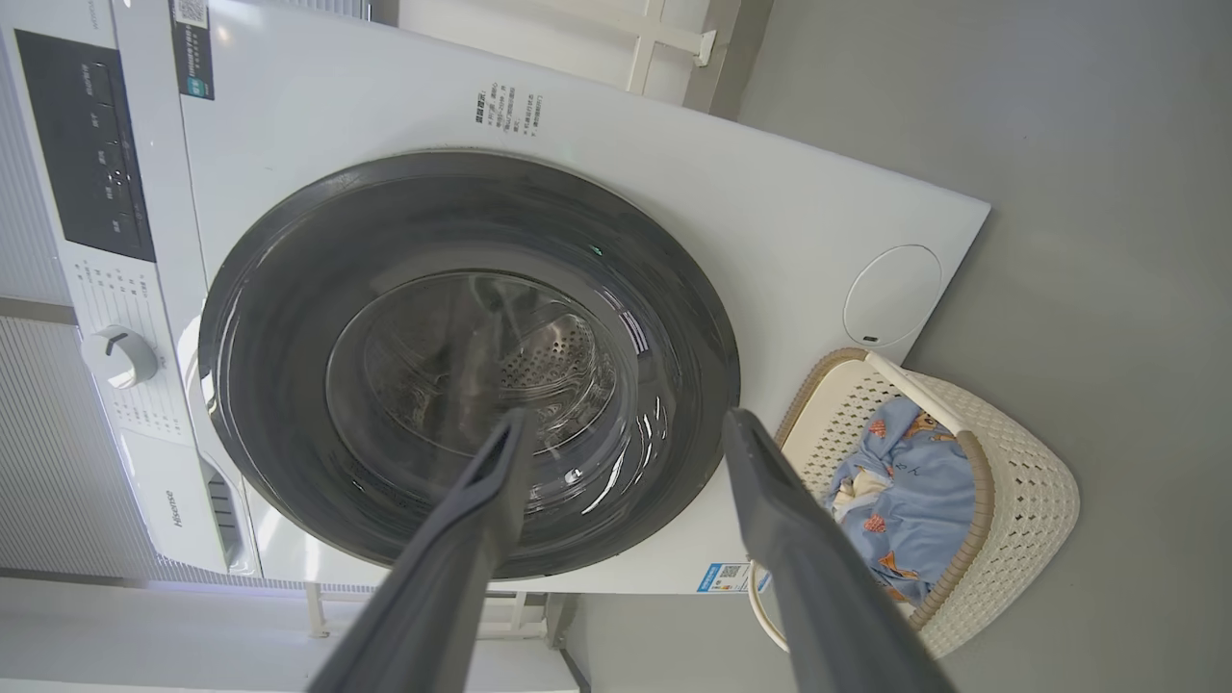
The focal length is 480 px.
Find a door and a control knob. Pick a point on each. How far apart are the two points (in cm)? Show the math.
Door: at (279, 290), depth: about 34.9 cm
Control knob: at (120, 355), depth: about 36.7 cm
Difference in the image plane: about 15.4 cm
Depth difference = 36.7 - 34.9 = 1.8 cm
Total distance = sqrt(difference in the image plane^2 + depth difference^2) = sqrt(15.4^2 + 1.8^2) = 15.5 cm
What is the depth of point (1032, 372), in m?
0.404
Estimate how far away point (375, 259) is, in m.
0.353
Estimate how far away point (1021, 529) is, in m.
0.319
